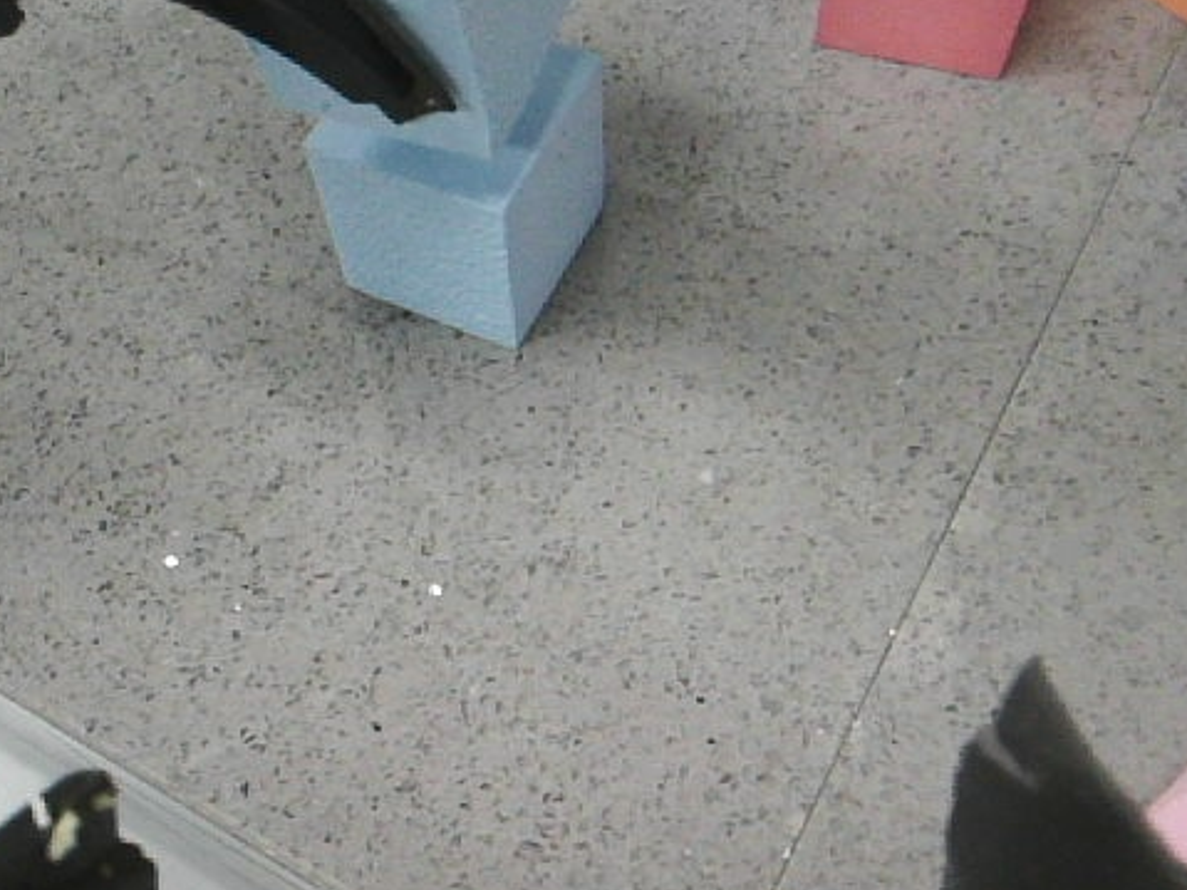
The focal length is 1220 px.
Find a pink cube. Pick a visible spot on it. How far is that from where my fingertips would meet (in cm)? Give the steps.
Where the fingertips would meet: at (546, 852), depth ≈ 11.7 cm
Pink cube: at (945, 11), depth ≈ 37.5 cm
Ahead = object depth − fingertip depth = 37.5 − 11.7 = 25.8 cm
Right of the fingertips ≈ 12.8 cm
Down from the fingertips ≈ -18.6 cm
Total distance = √(ahead² + right² + down²) = √(25.8² + 12.8² + (-18.6)²) = 34.3 cm
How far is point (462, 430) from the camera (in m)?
0.344
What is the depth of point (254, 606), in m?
0.323
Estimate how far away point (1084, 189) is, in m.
0.368
